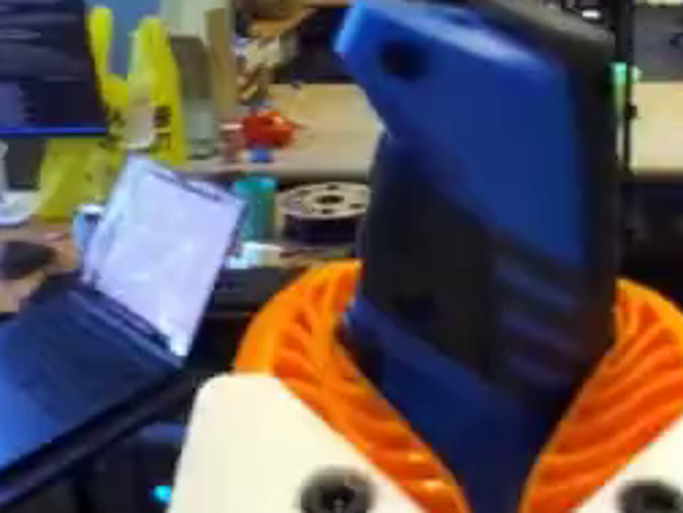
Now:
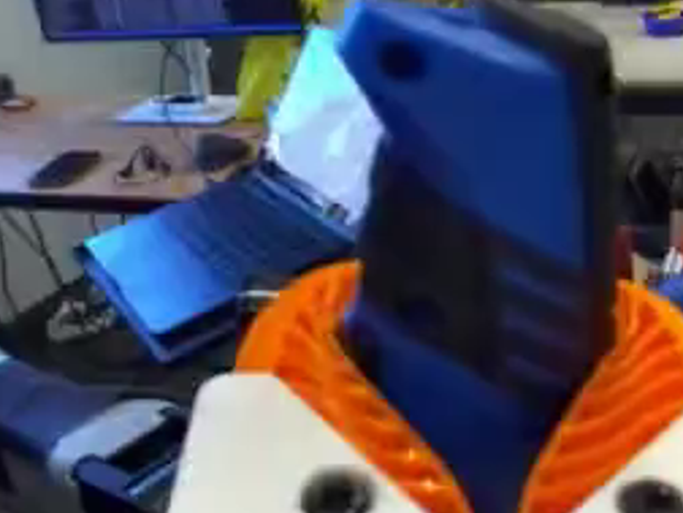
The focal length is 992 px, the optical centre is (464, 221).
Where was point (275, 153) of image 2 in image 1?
[92, 274]
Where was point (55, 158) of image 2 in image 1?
out of view
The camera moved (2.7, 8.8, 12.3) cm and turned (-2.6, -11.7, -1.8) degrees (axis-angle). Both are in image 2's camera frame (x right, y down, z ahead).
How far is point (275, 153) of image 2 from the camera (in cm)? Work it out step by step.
In image 1: (92, 274)
Lens distortion: small
Corrected for the turn = (92, 274) rotated by (2.6, 11.7, 1.8) degrees = (309, 219)
Parallax in y = 219 - 153 = 66 px
Pixels from centre = 219 - 221 = -2 px
Depth = (focal length * move down - pixels from centre * move ahead) / parallax = (992 * 8.8 - (-2) * 12.3) / 66 = (8729.6 - (-24.6)) / 66 = 8754.2 / 66 = 132.6 cm
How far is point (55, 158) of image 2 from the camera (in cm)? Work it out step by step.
In image 1: out of view, so can't triangulate
Depth by eye ~ 186.0 cm
